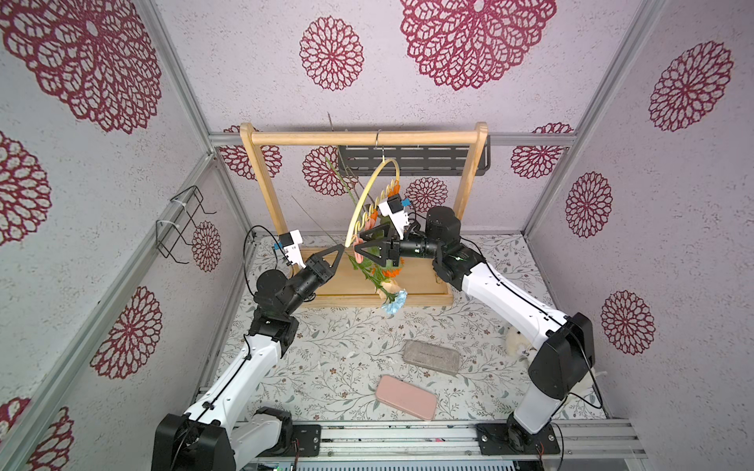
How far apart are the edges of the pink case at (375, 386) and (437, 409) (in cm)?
17.8
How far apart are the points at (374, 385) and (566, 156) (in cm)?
97.7
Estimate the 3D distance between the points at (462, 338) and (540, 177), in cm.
66.9
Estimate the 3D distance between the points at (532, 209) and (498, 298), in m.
0.820
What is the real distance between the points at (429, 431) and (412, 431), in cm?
4.5
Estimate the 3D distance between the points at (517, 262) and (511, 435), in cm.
65.5
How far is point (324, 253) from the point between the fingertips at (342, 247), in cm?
5.1
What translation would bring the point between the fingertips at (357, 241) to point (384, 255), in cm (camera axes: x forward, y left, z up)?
-4.5, -6.2, -3.5
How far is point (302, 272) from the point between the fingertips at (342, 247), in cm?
11.6
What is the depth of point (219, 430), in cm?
40.2
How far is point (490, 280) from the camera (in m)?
0.550
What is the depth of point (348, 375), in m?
0.868
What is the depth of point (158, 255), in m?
0.714
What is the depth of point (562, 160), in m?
1.009
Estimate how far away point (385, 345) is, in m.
0.926
